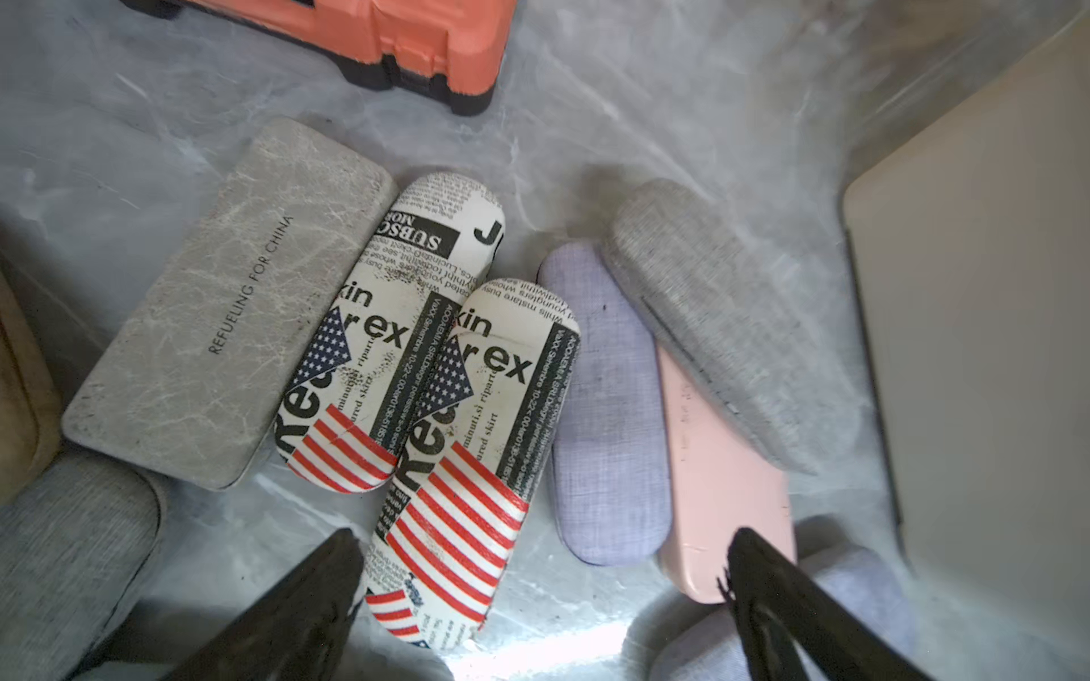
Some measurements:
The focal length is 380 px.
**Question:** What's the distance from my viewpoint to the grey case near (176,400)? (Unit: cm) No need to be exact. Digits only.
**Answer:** 16

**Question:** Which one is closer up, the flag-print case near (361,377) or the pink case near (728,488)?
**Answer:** flag-print case

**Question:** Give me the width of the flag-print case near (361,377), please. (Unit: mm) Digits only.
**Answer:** 56

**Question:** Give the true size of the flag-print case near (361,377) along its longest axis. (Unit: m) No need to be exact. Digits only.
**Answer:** 0.15

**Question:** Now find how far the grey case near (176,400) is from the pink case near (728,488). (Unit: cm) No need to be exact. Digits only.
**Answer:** 26

